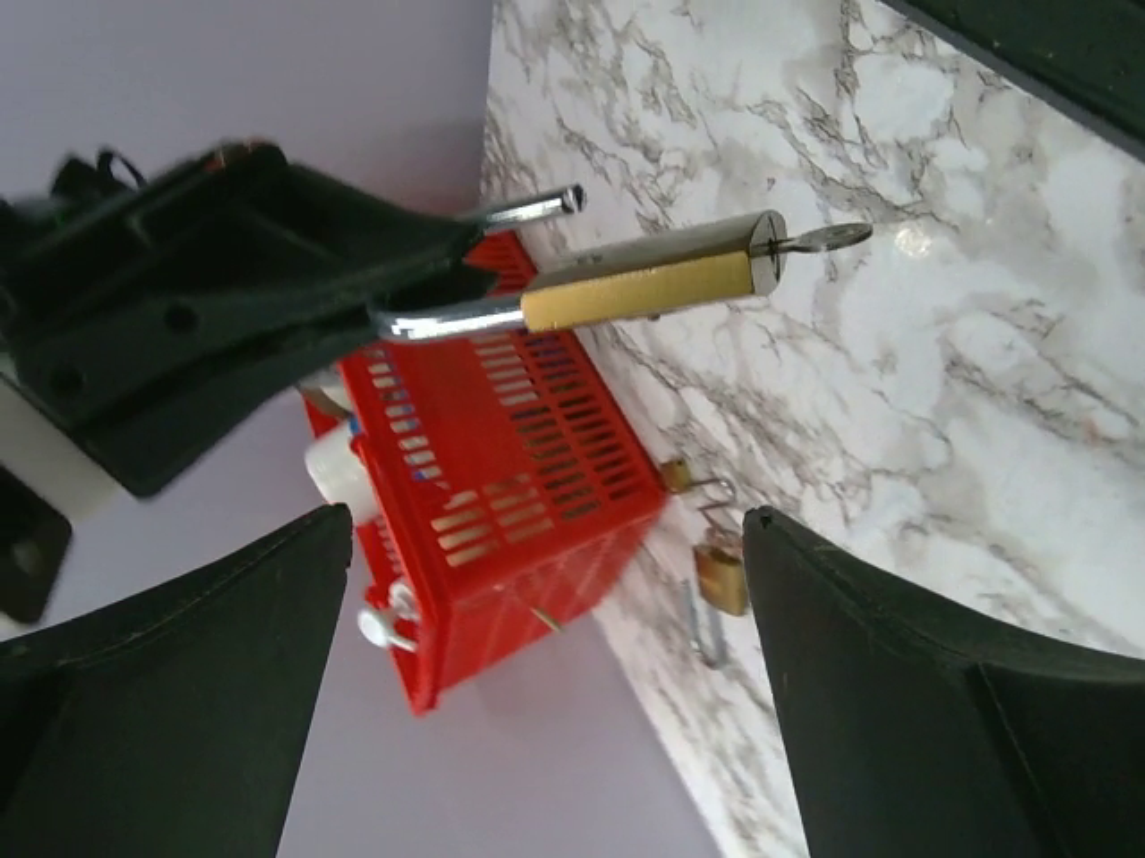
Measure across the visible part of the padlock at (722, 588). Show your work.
Physical span: about 5.5 cm
Opposite edges: (716, 545), (726, 614)
Span in pixels = sqrt((726 - 716)^2 + (614 - 545)^2) = 70 px
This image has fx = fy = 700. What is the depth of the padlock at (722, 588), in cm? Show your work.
Distance from the camera = focal length * physical span / span in pixels = 700 * 5.5 / 70 = 55.0 cm
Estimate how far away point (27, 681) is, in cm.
6.5
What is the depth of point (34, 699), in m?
0.064
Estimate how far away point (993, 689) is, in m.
0.061
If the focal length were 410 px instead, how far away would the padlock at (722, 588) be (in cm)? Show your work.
Distance from the camera = focal length * physical span / span in pixels = 410 * 5.5 / 70 = 32.2 cm
